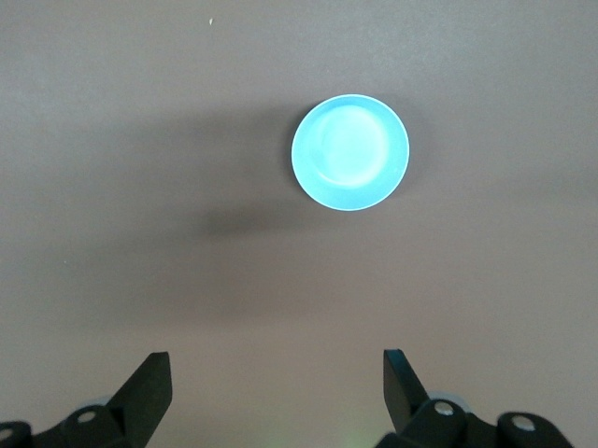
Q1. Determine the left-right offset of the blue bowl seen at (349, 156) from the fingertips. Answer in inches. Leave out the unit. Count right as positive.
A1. +2.7

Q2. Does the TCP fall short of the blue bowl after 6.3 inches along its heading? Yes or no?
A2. yes

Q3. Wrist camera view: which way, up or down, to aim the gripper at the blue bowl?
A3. up

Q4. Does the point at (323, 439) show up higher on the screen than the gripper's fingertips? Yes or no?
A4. no

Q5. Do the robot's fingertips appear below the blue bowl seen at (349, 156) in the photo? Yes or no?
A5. yes

